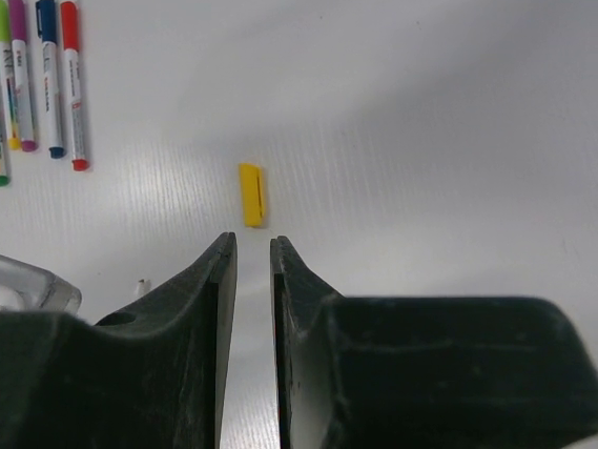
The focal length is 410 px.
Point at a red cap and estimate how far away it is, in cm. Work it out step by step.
Location: (68, 9)
Edges: (68, 1), (71, 48)
Span in pixels = √((71 − 68)² + (48 − 1)²) = 47 px
Real span ≈ 4.1 cm
Distance = focal length × real span ÷ span in pixels = 410 × 4.1 ÷ 47 = 35.8 cm
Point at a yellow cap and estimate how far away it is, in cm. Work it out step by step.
Location: (251, 175)
Edges: (250, 164), (256, 226)
Span in pixels = √((256 − 250)² + (226 − 164)²) = 62 px
Real span ≈ 4.1 cm
Distance = focal length × real span ÷ span in pixels = 410 × 4.1 ÷ 62 = 27.1 cm
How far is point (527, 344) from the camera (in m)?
0.032
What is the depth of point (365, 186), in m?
0.251
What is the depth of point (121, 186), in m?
0.312
